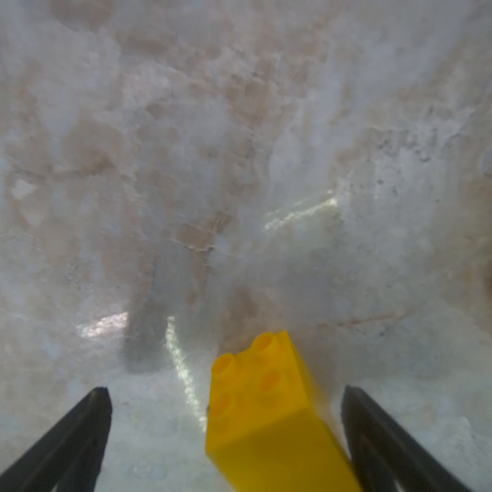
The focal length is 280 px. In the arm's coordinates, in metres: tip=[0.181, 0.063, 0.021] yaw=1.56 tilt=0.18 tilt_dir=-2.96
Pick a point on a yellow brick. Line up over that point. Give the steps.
Yellow brick: at (273, 448)
Spot straight below the gripper: (224, 403)
Gap right in the image ~ 0.014 m
Gap up in the image ~ 0.006 m, after correcting for the viewing angle (in raw pixels, the point is below the landing spot)
Image right, in the arm's axes = (cos(yaw), sin(yaw)) = (cos(1.56), sin(1.56)) = (0.011, 1.000)
Image up, in the arm's axes = (-sin(yaw), cos(yaw)) = (-1.000, 0.011)
Move = gap right * image right + gap up * image up = 0.014 * (0.011, 1.000) + 0.006 * (-1.000, 0.011) = (-0.006, 0.014) m
Goal = tip + move = (0.181, 0.063) + (-0.006, 0.014) = (0.175, 0.077) m
Distance to move = sqrt((-0.006)**2 + 0.014**2) = 0.015 m
Lined up already (within 0.02 m)? 0.015 < 0.02, so yes
